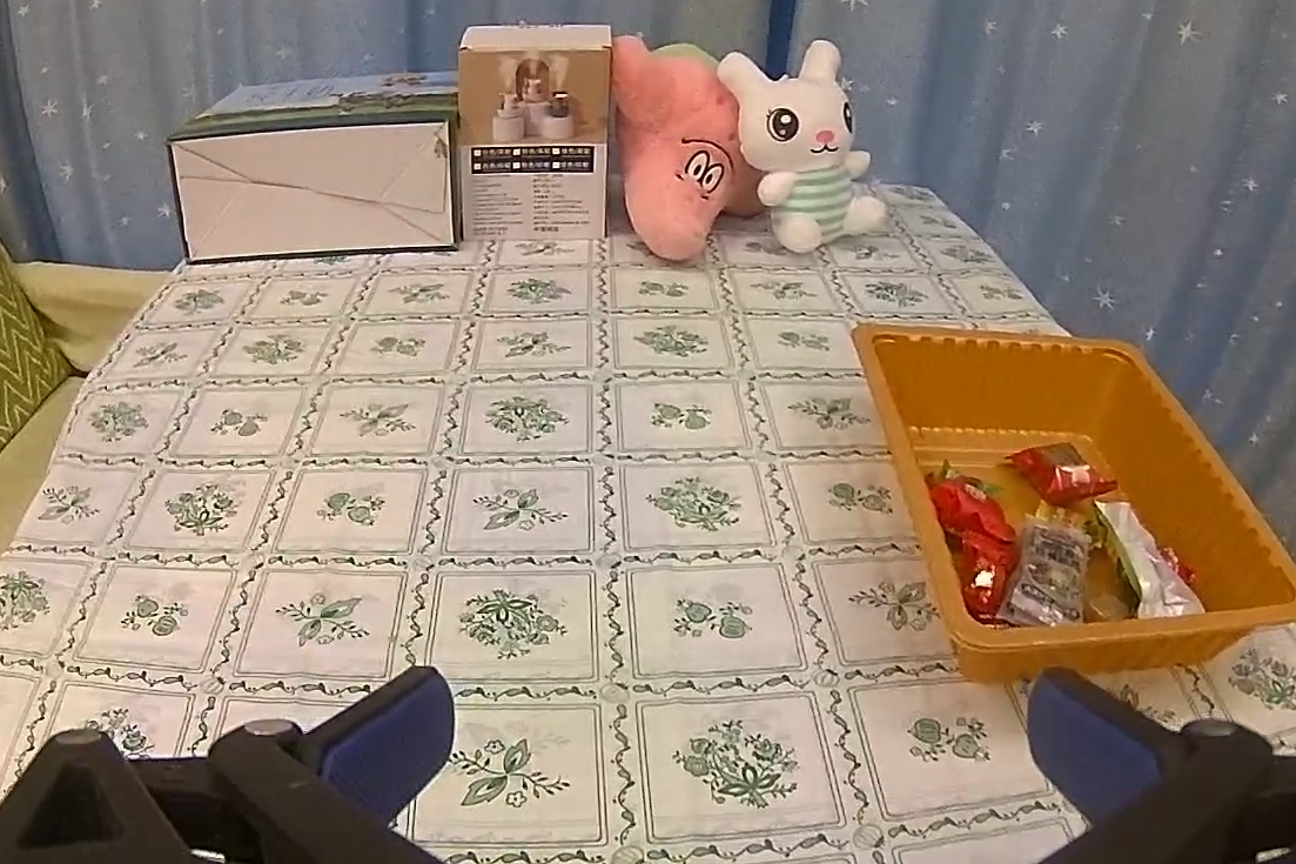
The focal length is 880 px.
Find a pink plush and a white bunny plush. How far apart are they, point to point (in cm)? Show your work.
Pink plush: pixel (677, 119), depth ≈ 74.1 cm
White bunny plush: pixel (794, 125), depth ≈ 72.1 cm
Difference in the image plane ≈ 10.4 cm
Depth difference = 74.1 - 72.1 = 2.0 cm
Straight-line distance = √(difference in the image plane² + depth difference²) = √(10.4² + 2.0²) = 10.6 cm
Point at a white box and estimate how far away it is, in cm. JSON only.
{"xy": [297, 167], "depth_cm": 66.0}
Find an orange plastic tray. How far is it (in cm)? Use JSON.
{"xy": [957, 395], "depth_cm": 57.3}
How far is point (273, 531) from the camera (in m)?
0.45
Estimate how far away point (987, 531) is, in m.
0.47
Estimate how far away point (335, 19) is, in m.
0.90
